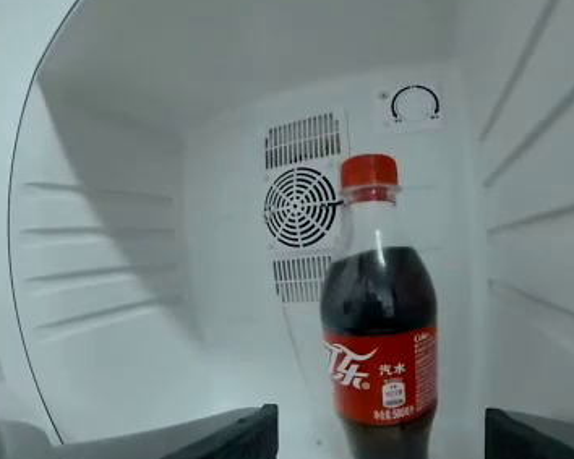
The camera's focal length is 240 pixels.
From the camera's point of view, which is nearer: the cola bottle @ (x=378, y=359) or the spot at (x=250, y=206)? The cola bottle @ (x=378, y=359).
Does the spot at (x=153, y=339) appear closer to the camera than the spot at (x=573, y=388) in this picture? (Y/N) N.
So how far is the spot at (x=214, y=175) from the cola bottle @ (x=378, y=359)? Around 29.6 cm.
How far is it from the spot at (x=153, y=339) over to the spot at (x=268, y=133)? Around 27.3 cm.
